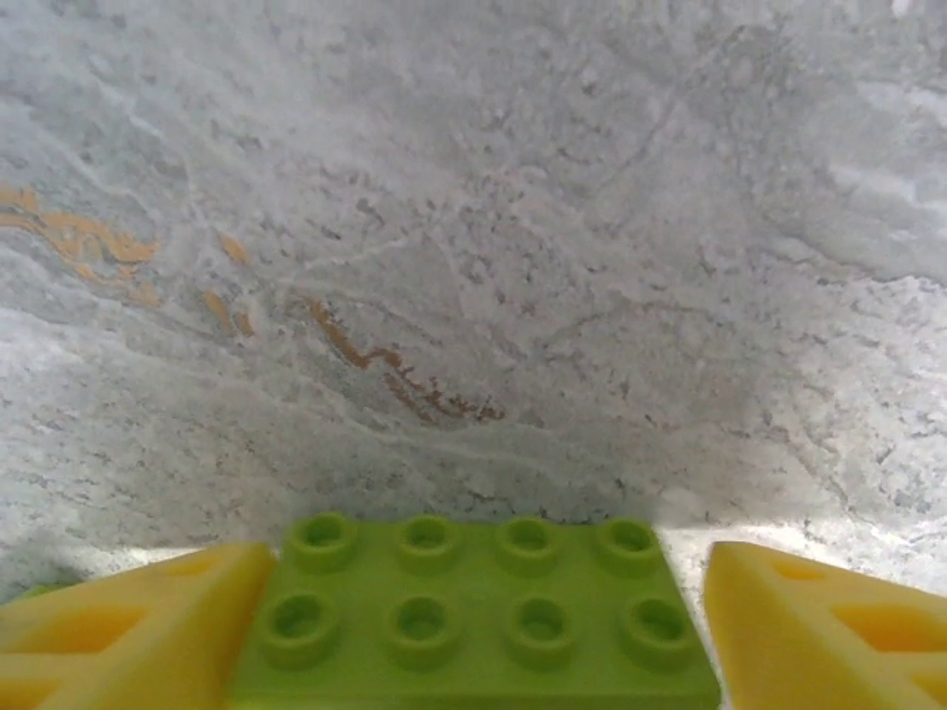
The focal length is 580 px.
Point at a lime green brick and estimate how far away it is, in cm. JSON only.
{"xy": [425, 613], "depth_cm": 8.0}
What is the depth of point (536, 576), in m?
0.087
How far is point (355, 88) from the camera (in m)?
0.070
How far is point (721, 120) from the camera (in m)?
0.073
